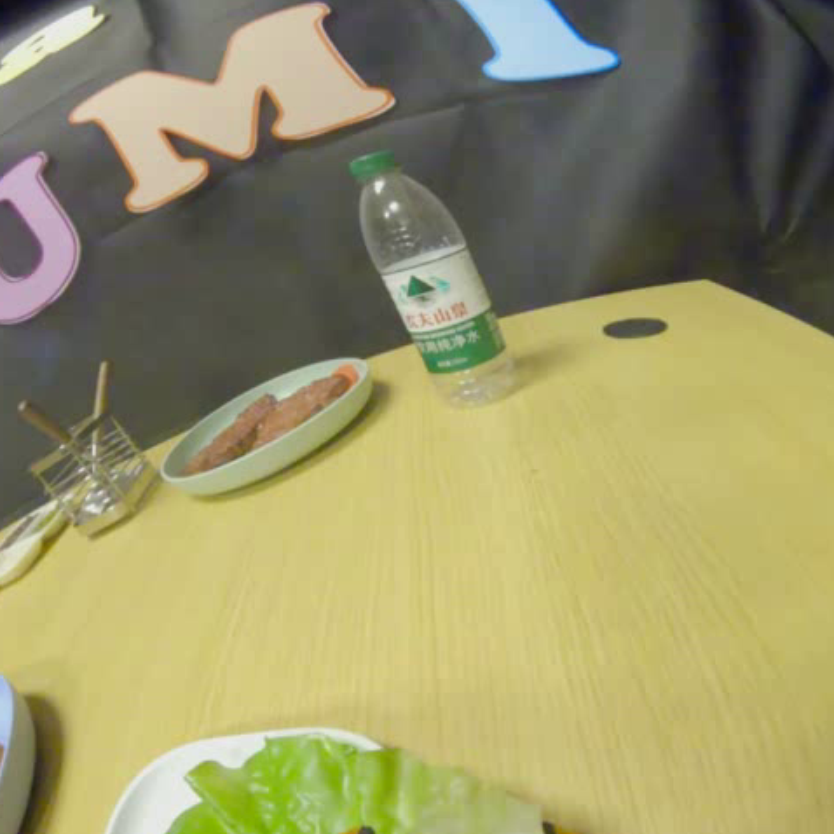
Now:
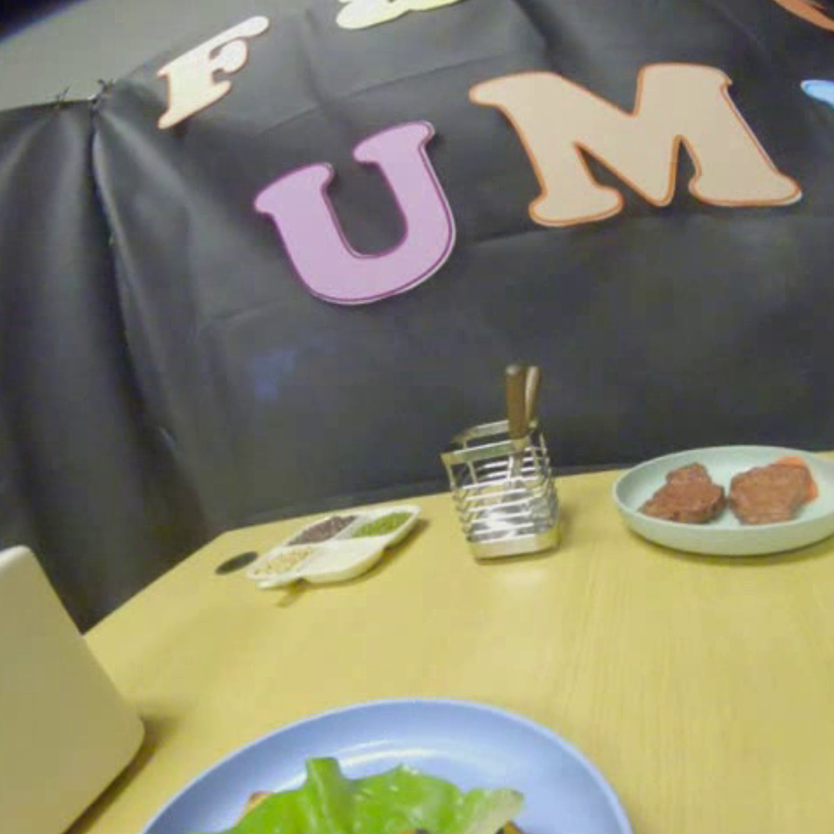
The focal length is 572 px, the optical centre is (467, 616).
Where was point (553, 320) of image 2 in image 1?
[165, 290]
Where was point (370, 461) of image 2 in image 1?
hidden
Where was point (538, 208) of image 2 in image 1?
[133, 199]
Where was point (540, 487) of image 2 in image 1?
[110, 467]
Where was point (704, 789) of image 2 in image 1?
[116, 703]
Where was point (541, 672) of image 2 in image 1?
[79, 629]
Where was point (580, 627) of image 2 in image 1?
[113, 585]
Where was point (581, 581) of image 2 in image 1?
[133, 541]
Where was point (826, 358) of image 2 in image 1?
hidden
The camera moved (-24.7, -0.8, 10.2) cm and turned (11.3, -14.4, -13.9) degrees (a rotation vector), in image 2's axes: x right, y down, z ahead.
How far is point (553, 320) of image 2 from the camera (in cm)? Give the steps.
Match in image 1: (165, 290)
Lens distortion: too large to triangulate
Depth by eye ≈ 66.2 cm
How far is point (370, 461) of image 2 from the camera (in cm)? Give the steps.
Match in image 1: hidden, so can't triangulate
Depth by eye ≈ 86.9 cm
